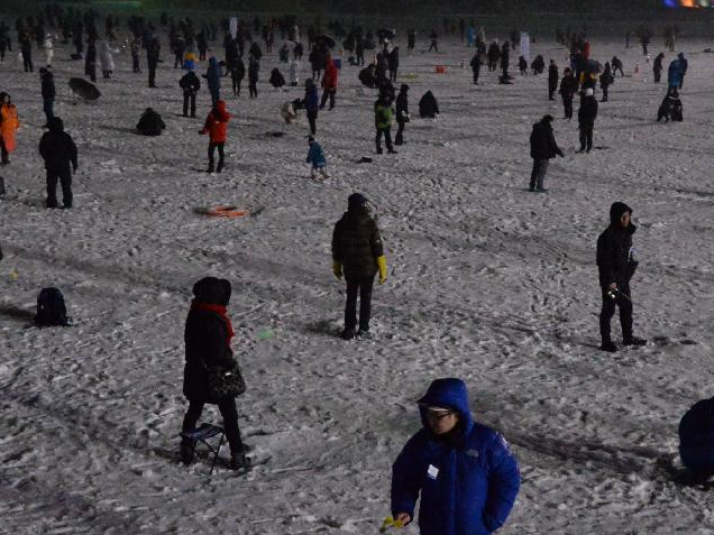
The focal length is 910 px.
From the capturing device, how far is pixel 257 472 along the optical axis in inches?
244

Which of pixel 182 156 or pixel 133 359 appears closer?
pixel 133 359

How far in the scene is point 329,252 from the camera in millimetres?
11766

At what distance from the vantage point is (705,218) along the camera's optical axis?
46.4 feet

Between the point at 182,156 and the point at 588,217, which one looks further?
the point at 182,156

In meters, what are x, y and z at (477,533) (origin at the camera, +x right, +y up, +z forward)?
(0.51, -1.12, 3.80)

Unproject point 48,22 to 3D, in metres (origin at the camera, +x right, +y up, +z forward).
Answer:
(-15.53, 12.34, 46.79)

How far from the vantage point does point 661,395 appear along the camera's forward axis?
7.60 m

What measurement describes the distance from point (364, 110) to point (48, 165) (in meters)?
13.0

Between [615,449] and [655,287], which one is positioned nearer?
[615,449]

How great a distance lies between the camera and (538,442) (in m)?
6.72

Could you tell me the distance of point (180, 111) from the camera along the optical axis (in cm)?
2348

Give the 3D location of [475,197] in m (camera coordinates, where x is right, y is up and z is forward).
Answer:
(1.98, 1.16, 15.21)

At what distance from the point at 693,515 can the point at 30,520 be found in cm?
406

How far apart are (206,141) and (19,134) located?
13.2ft

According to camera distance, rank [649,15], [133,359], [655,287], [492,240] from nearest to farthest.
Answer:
[133,359] < [655,287] < [492,240] < [649,15]

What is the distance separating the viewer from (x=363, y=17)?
211 ft

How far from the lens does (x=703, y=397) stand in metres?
7.55

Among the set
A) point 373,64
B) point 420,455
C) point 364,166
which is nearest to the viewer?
point 420,455

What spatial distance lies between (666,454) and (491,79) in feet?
97.3

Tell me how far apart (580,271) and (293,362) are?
179 inches

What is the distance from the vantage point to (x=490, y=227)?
13367mm

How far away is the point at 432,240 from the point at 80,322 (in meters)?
5.19
